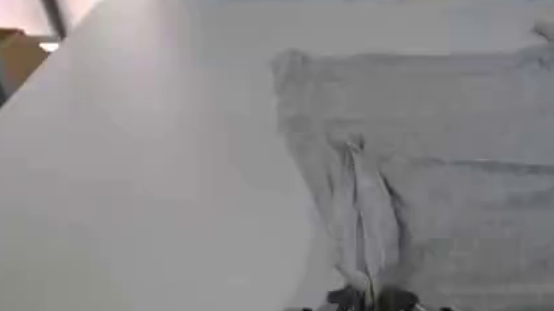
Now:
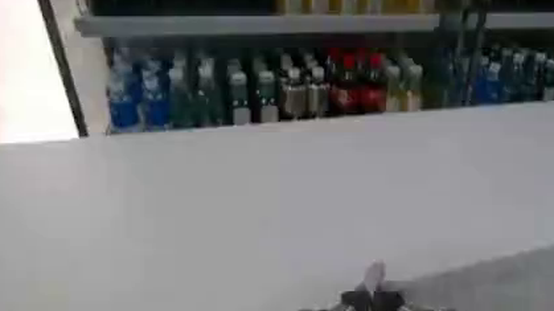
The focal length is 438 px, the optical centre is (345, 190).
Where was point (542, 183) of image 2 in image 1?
[444, 35]
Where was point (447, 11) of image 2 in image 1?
out of view
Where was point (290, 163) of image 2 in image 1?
[289, 14]
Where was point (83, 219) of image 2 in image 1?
[171, 27]
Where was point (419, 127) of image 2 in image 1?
[383, 4]
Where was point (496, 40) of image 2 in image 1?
out of view
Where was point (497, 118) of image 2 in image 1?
[444, 3]
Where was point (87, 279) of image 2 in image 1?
[172, 48]
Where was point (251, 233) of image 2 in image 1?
[256, 39]
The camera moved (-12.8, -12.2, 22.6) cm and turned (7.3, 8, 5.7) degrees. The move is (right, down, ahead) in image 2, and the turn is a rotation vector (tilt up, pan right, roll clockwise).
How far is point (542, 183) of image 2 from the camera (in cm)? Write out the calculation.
Match in image 1: (444, 35)
Lens distortion: small
Corrected for the turn = (444, 35) rotated by (-7.3, -8, -5.7) degrees = (367, 92)
Parallax in x = 367 - 542 = -175 px
Pixels from centre = 367 - 345 = 22 px
Depth = (focal length * move right - pixels from centre * move ahead) / parallax = (438 * (-12.8) - 22 * 22.6) / (-175) = (-5606.4 - 497.2) / (-175) = -6103.6 / (-175) = 34.9 cm
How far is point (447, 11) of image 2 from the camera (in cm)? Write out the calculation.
Match in image 1: out of view, so can't triangulate
Estimated depth: about 115.8 cm
